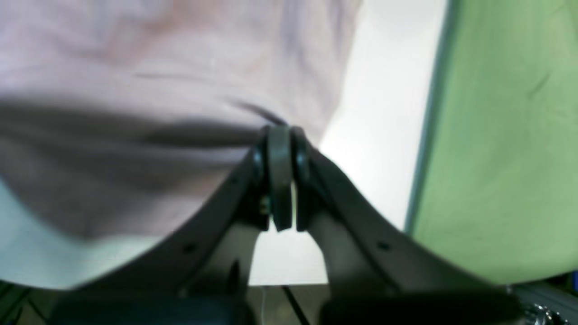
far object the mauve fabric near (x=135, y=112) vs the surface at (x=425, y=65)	The surface at (x=425, y=65)
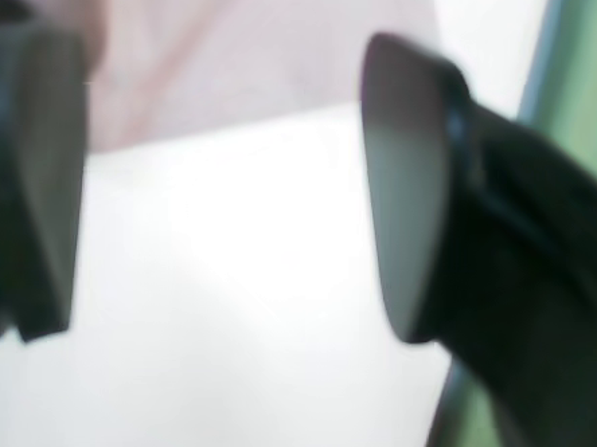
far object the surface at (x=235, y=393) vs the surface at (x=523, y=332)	The surface at (x=235, y=393)
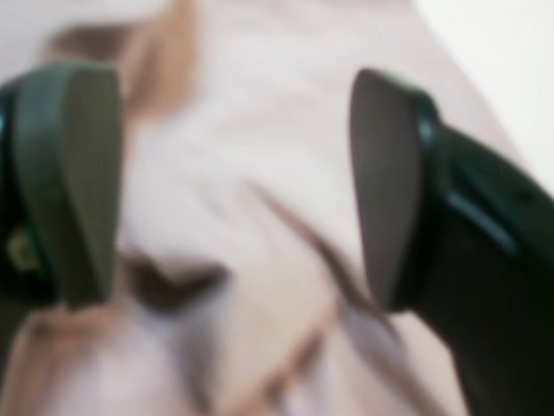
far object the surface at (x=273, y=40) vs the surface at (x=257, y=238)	The surface at (x=273, y=40)
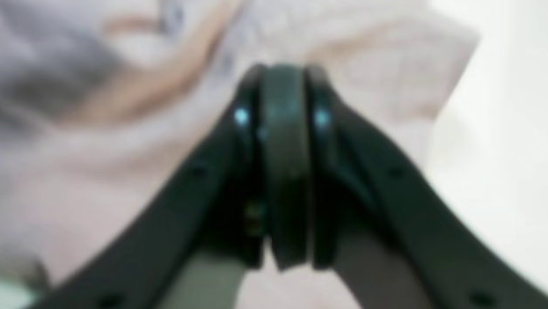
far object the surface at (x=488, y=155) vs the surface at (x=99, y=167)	The surface at (x=488, y=155)
